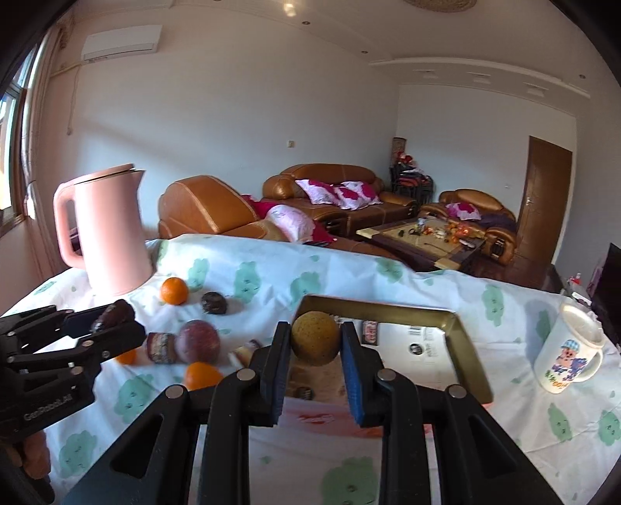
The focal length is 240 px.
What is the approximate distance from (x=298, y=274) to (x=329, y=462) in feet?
0.81

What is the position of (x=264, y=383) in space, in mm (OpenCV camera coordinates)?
(-17, 41, 76)

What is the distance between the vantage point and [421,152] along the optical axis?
12.387ft

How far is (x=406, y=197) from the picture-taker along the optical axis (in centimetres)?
350.5

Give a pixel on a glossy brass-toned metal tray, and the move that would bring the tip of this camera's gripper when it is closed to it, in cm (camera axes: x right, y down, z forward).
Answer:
(467, 349), offset (17.0, 5.5, 8.3)

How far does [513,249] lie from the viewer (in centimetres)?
232.4

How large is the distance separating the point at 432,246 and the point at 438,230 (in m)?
0.44

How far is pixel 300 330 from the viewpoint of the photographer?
116mm

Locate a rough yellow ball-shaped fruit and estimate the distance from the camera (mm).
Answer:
(315, 338), 111 mm

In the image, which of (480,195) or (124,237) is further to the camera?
(480,195)

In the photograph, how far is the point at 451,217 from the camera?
294.8 centimetres

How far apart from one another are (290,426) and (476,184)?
4.45m

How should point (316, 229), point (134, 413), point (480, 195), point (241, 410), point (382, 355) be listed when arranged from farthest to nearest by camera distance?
1. point (480, 195)
2. point (316, 229)
3. point (382, 355)
4. point (134, 413)
5. point (241, 410)

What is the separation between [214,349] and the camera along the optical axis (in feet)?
0.72

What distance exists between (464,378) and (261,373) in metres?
0.24

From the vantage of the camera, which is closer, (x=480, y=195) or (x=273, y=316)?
(x=273, y=316)

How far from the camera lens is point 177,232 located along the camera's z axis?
1470mm

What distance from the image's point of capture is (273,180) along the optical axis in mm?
2570

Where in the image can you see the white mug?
[568,355]

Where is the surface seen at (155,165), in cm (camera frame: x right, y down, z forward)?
(-148.8, -96.1, 173.1)
